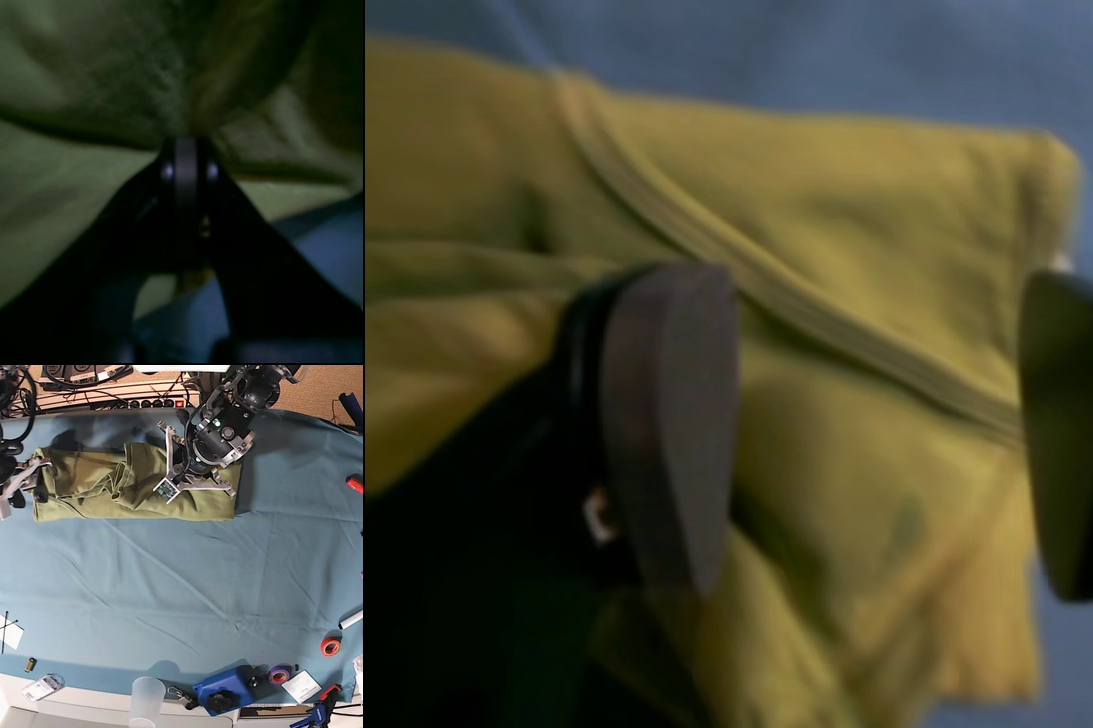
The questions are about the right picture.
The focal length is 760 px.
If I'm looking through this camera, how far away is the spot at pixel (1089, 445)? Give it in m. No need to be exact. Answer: The spot at pixel (1089, 445) sits about 0.08 m away.
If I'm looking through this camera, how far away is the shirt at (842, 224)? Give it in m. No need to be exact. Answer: The shirt at (842, 224) sits about 0.14 m away.
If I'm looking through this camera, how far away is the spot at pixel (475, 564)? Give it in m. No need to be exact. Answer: The spot at pixel (475, 564) sits about 0.07 m away.
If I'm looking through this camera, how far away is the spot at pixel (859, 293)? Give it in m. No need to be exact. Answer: The spot at pixel (859, 293) sits about 0.14 m away.
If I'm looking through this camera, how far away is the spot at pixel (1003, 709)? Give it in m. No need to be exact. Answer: The spot at pixel (1003, 709) sits about 0.17 m away.
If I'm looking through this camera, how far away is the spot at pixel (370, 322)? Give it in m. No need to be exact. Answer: The spot at pixel (370, 322) sits about 0.15 m away.
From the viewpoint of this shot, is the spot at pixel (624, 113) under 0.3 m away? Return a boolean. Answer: True
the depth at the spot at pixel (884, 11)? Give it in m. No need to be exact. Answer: Around 0.20 m.
